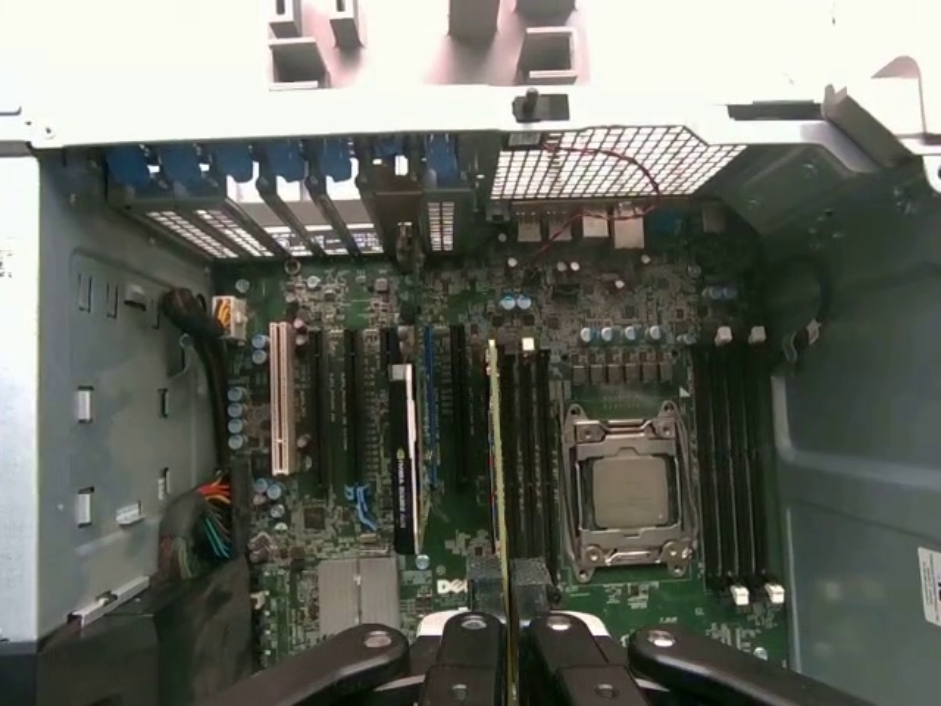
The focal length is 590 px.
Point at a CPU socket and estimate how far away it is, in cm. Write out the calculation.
Position in the image: (628, 484)
Endpoints: (623, 421), (632, 563)
Size in pixels = √((632 - 623)² + (563 - 421)²) = 142 px
Physical size ≈ 8.2 cm
Depth = focal length · physical size / size in pixels = 590 · 8.2 / 142 = 34.1 cm
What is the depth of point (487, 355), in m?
0.330
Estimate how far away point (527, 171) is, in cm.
27.4
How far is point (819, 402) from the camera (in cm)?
31.1
